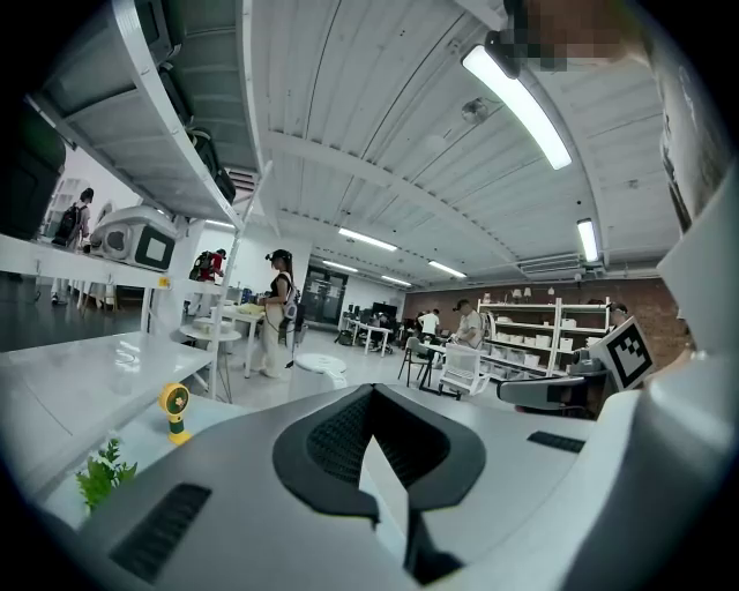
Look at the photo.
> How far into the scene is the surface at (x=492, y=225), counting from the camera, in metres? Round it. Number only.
2.6
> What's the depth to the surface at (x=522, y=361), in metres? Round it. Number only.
2.9
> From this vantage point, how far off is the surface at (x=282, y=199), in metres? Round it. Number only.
3.1
